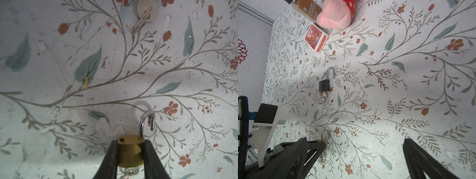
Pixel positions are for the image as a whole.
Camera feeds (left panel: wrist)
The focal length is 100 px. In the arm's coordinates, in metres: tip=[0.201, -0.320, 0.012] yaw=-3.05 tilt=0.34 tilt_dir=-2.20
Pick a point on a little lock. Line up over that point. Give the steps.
Little lock: pixel (129, 154)
Where the gripper would land: (130, 146)
Error right in the image ≈ -0.004 m
Error up in the image ≈ 0.003 m
Image right, in the arm's axes = (cos(yaw), sin(yaw)) = (cos(-3.05), sin(-3.05)) = (-0.996, -0.091)
Image up, in the arm's axes = (-sin(yaw), cos(yaw)) = (0.091, -0.996)
Move = error right * image right + error up * image up = -0.004 * (-0.996, -0.091) + 0.003 * (0.091, -0.996) = (0.004, -0.003) m
New position = tip + move = (0.201, -0.320) + (0.004, -0.003) = (0.205, -0.323) m
Length of the move = sqrt(0.004^2 + (-0.003)^2) = 0.005 m
Already lined up (within 0.02 m)? 0.005 < 0.02, so yes
